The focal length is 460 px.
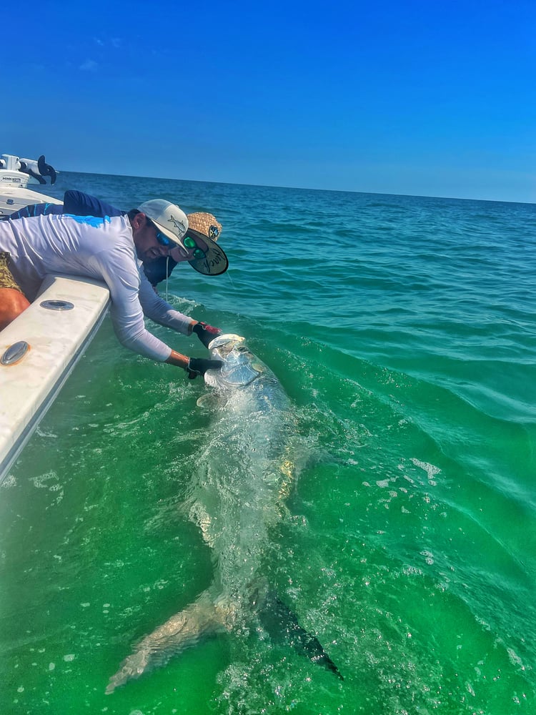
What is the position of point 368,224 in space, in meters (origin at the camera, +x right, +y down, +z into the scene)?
(5.29, -7.02, 24.44)

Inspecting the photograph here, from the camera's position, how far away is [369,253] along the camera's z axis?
1473cm

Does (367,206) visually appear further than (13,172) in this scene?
Yes

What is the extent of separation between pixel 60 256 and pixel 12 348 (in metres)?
1.30

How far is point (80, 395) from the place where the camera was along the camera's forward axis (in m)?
4.68

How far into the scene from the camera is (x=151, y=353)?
4172 mm

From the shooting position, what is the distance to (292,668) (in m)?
2.33

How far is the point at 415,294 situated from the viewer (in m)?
9.79

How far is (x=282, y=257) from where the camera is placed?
1291 centimetres

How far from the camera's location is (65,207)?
5.42m

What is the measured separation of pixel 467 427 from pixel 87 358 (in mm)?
4309

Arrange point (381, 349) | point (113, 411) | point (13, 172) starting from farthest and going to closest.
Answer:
point (13, 172) > point (381, 349) > point (113, 411)

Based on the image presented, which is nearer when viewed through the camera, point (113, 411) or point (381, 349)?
point (113, 411)

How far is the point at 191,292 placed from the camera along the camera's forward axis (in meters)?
8.81

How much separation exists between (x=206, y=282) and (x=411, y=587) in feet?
25.2

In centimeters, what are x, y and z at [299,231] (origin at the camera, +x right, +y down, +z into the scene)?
(127, -514, 1892)

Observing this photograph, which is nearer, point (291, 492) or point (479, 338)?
point (291, 492)

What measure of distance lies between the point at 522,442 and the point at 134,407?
3.76 metres

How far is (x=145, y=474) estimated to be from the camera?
3.62 meters

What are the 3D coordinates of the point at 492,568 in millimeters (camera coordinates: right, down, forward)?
(1503, 1412, 3102)

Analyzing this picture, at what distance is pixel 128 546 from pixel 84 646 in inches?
26.3

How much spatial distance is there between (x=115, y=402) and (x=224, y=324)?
278 centimetres

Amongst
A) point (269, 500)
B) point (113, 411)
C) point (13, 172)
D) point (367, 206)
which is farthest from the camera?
point (367, 206)
